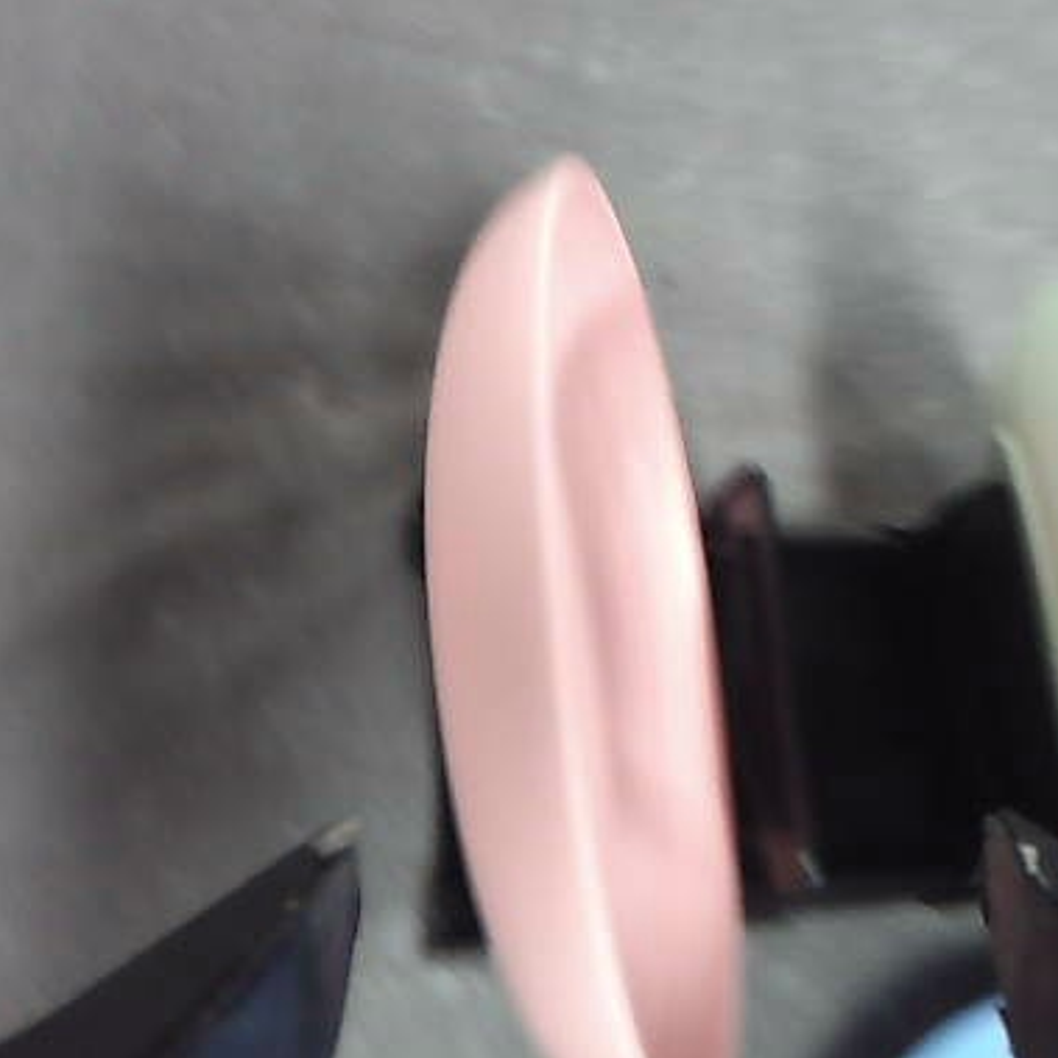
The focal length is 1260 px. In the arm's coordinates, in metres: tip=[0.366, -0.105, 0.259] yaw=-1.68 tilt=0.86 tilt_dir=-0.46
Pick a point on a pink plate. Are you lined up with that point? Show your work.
Pink plate: pixel (579, 668)
Going straight down, the gripper lands at: (341, 1036)
Error right in the image ~ 0.007 m
Error up in the image ~ 0.041 m
Image right, in the arm's axes = (cos(yaw), sin(yaw)) = (cos(-1.68), sin(-1.68)) = (-0.109, -0.994)
Image up, in the arm's axes = (-sin(yaw), cos(yaw)) = (0.994, -0.109)
Move = error right * image right + error up * image up = 0.007 * (-0.109, -0.994) + 0.041 * (0.994, -0.109) = (0.040, -0.011) m
Goal = tip + move = (0.366, -0.105) + (0.040, -0.011) = (0.406, -0.116) m
Length of the move = sqrt(0.040**2 + (-0.011)**2) = 0.041 m
Lined up (within 0.02 m)? 0.041 >= 0.02, so no
